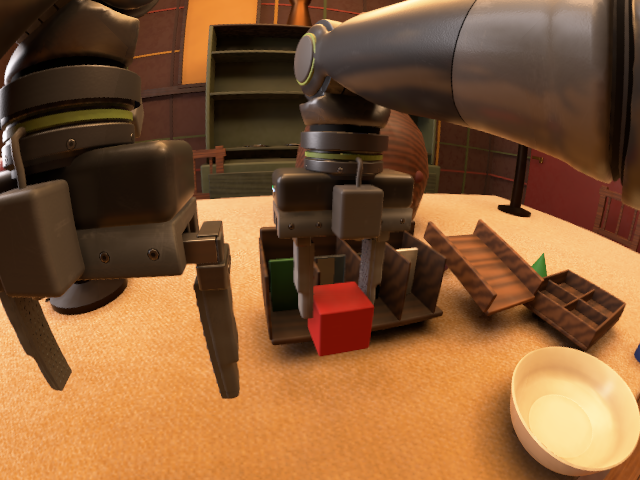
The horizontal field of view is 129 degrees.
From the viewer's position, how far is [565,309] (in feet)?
1.004

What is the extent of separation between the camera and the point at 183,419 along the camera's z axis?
22.6 centimetres

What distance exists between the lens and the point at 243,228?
804mm

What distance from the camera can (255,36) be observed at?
5.659 ft

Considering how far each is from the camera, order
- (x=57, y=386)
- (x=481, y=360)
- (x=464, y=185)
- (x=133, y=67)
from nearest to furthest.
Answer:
(x=57, y=386)
(x=481, y=360)
(x=133, y=67)
(x=464, y=185)

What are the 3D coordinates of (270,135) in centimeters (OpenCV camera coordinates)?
(-37.8, -79.7, 205.1)

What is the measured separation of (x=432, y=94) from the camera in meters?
0.098

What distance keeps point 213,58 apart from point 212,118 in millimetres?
452

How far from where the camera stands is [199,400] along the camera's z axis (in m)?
0.253

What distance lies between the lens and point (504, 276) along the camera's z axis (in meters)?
0.394

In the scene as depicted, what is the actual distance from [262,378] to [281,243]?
180mm

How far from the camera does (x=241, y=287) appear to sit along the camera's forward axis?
490 mm

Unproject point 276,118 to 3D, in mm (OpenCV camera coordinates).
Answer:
(-331, -925, 2016)

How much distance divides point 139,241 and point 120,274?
0.054 ft

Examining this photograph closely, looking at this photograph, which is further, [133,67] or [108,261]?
[133,67]

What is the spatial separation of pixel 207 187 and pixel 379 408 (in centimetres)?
180.1

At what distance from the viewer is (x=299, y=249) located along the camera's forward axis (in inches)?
9.00

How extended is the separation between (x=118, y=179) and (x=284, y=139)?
85.01 inches

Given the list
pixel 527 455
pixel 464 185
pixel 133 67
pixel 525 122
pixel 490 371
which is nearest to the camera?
pixel 525 122

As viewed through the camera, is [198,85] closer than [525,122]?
No

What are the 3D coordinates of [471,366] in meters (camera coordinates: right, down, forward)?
(0.194, 0.162, 0.304)

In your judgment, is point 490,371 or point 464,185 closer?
point 490,371

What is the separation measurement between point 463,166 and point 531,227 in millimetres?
2342
